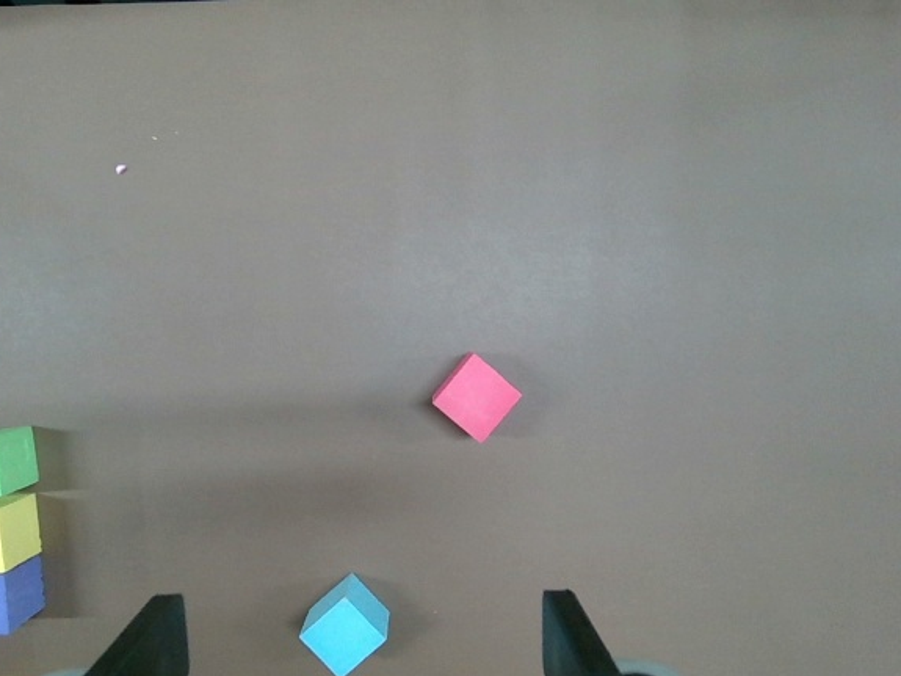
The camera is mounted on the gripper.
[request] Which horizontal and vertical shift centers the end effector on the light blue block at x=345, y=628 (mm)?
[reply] Left by 43 mm and down by 222 mm.
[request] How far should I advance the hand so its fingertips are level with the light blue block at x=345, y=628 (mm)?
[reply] 385 mm.
